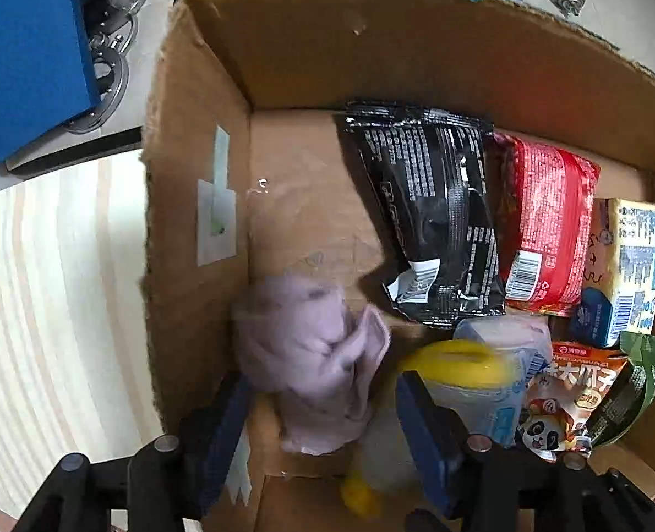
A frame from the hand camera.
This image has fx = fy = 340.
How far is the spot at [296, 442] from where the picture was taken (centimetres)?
15.3
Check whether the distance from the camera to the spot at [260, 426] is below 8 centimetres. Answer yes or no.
No.
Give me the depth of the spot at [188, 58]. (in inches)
3.1
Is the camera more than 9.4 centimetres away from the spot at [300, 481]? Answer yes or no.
Yes.
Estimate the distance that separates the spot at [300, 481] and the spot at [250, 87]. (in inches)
9.3
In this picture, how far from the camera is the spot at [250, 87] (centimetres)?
13.2
